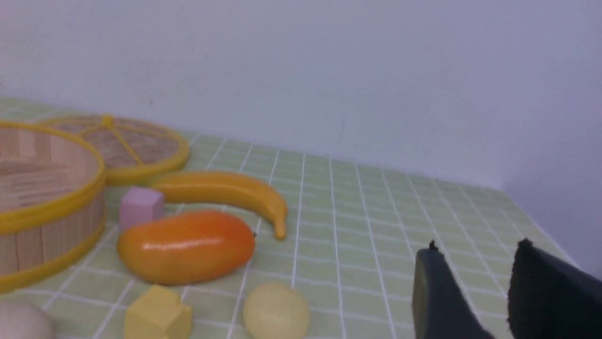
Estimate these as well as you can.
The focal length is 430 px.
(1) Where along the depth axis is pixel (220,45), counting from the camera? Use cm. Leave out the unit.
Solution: 70.8
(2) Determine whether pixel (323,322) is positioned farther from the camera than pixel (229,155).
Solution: No
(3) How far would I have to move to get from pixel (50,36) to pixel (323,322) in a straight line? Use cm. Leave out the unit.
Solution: 65.6
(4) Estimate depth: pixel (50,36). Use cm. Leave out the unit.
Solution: 70.7
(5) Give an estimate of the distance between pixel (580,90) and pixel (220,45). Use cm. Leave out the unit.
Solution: 60.8
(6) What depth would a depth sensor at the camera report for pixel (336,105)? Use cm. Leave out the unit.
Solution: 74.6
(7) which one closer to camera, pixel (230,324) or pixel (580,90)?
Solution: pixel (230,324)
